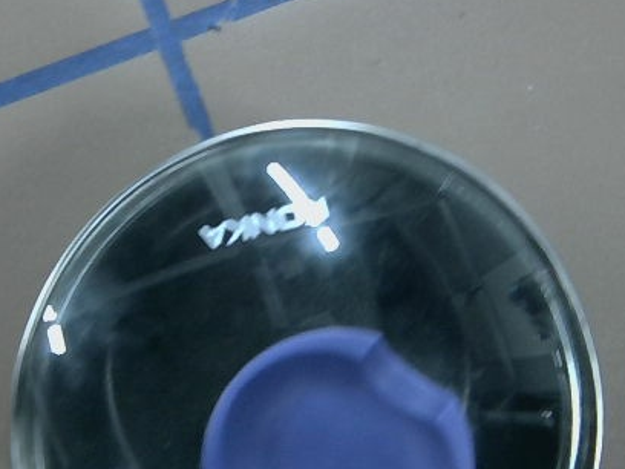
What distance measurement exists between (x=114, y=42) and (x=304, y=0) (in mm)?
83

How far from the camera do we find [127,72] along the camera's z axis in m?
0.297

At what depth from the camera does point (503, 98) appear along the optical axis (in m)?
0.314

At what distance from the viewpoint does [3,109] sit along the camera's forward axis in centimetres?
29.1

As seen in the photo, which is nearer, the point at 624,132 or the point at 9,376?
the point at 9,376

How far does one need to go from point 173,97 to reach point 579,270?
190 millimetres

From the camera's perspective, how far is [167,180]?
0.728 feet

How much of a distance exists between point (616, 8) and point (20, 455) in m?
0.300

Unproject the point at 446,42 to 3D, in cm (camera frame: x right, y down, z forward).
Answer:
(5.8, -8.4, 31.2)

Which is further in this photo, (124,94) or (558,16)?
(558,16)

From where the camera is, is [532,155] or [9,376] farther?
[532,155]

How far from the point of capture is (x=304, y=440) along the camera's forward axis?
0.175 m

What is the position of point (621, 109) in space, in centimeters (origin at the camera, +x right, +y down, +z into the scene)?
(13.6, -5.5, 32.0)

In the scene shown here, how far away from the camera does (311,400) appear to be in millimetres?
175

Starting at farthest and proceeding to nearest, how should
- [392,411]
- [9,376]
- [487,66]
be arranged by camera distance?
[487,66] → [9,376] → [392,411]

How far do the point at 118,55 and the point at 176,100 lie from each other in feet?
0.101

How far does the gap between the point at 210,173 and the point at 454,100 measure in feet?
0.434

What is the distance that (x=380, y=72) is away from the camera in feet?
1.013

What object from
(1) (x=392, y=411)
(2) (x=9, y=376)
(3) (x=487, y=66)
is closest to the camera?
(1) (x=392, y=411)

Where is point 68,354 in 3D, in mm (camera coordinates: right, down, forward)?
(-76, 38, 220)

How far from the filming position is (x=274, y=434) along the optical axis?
173 mm

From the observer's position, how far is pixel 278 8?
12.01 inches

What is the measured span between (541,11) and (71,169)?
21.5 cm
